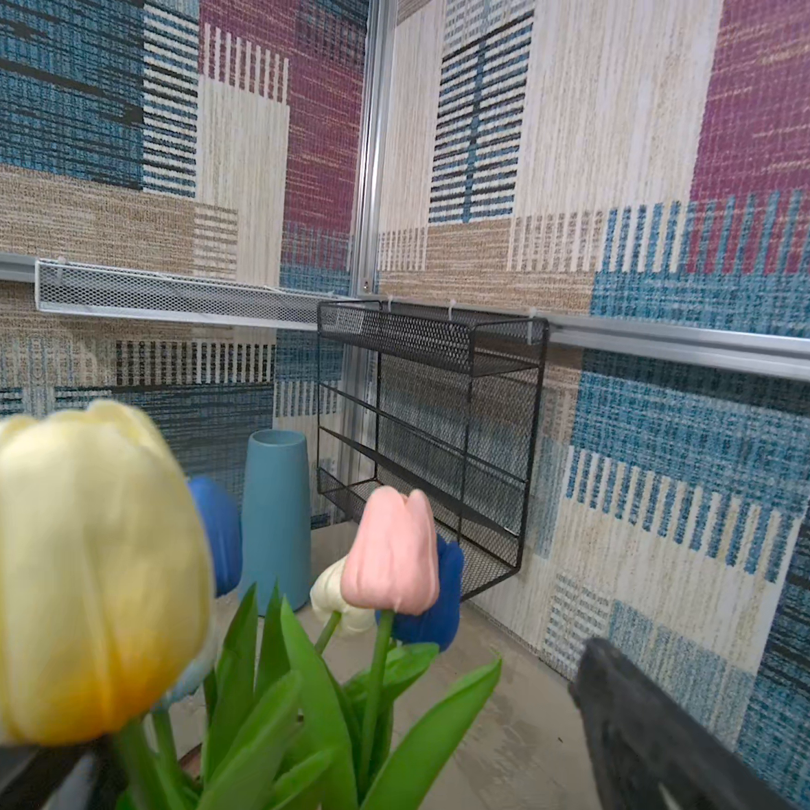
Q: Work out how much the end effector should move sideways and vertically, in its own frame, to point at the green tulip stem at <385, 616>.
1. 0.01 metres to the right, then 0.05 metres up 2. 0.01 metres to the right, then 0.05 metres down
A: 2
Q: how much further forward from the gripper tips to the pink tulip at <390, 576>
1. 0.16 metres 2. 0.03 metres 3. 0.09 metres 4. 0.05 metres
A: 4
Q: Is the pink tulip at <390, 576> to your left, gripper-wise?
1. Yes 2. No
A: 2
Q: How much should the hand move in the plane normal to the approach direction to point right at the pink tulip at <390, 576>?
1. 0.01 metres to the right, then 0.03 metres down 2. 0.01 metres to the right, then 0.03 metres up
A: 1
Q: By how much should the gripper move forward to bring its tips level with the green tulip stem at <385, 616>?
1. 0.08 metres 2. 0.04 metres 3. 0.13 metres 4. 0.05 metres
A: 4
